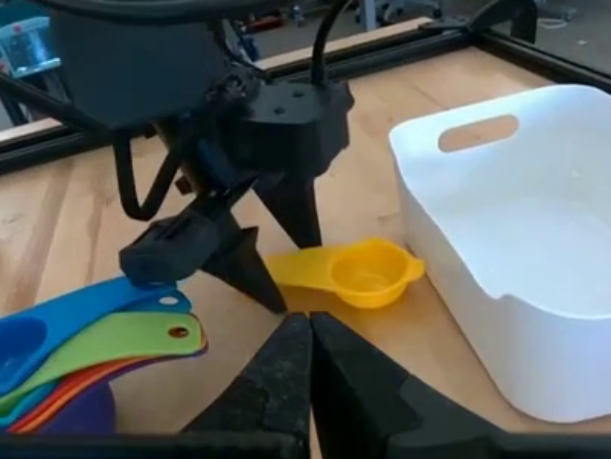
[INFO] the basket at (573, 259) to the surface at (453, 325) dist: 9 cm
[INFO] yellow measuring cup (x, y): (354, 275)
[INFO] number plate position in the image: Not in view
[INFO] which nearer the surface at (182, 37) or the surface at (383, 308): The surface at (182, 37)
